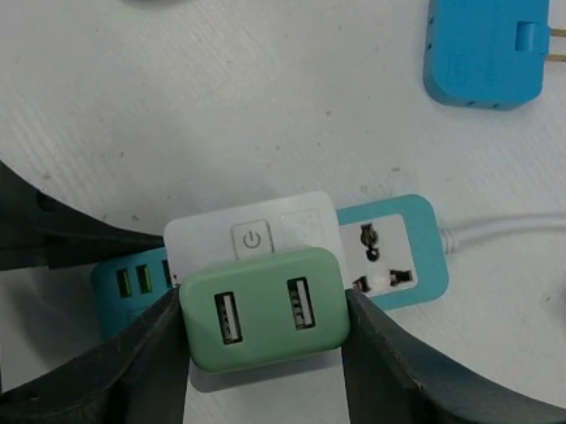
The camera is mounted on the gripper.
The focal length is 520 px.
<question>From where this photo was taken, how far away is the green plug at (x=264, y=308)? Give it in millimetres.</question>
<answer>It's about 124 mm away.</answer>
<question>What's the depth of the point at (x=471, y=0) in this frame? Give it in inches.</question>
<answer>I'd estimate 9.9 in.</answer>
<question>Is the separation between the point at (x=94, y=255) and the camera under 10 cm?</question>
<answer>Nope</answer>
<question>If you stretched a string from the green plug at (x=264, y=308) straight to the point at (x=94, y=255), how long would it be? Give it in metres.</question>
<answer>Roughly 0.121 m.</answer>
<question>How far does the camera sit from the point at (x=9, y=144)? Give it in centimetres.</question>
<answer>Looks like 25.9 cm.</answer>
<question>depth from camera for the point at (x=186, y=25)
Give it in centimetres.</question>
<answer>26.4 cm from the camera.</answer>
